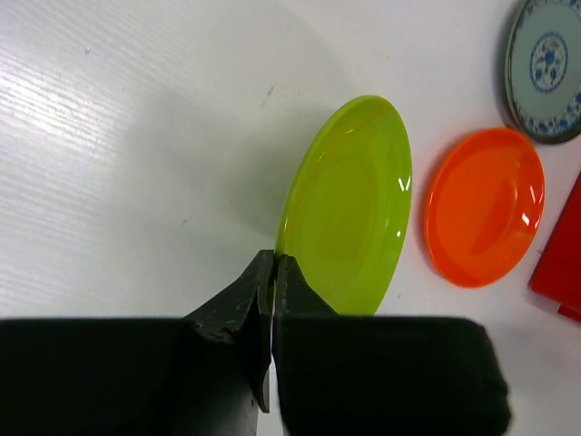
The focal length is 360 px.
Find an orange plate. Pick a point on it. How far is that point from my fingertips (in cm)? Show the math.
Where the fingertips would meet: pixel (275, 261), depth: about 14.9 cm
Orange plate: pixel (487, 191), depth: about 33.8 cm
Forward = object depth - fingertip depth = 33.8 - 14.9 = 18.9 cm
Right of the fingertips: about 19.4 cm
Down from the fingertips: about -4.5 cm
Straight-line distance = sqrt(forward^2 + right^2 + down^2) = sqrt(18.9^2 + 19.4^2 + (-4.5)^2) = 27.5 cm
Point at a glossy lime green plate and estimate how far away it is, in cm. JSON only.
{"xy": [346, 213], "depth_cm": 22.6}
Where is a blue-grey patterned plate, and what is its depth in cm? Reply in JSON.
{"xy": [543, 54], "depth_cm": 33.1}
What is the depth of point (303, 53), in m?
0.248
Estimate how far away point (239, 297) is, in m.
0.094
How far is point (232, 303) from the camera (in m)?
0.090
